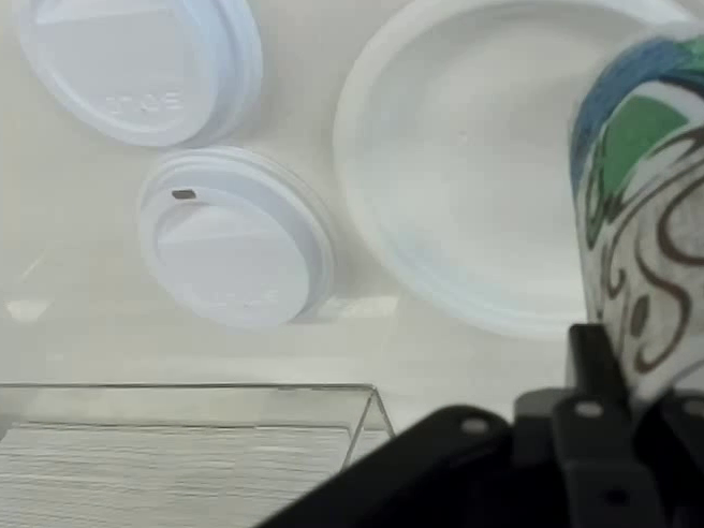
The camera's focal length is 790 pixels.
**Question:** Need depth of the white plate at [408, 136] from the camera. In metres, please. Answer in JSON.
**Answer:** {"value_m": 0.286}

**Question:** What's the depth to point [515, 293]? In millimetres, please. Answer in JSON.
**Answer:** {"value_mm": 314}

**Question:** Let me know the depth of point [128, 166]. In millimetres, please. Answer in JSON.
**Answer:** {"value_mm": 342}

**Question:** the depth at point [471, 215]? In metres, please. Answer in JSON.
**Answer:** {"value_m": 0.301}

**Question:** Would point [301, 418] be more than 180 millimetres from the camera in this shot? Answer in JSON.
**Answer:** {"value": true}

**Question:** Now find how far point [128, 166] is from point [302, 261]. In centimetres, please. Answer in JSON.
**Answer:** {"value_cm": 8.4}

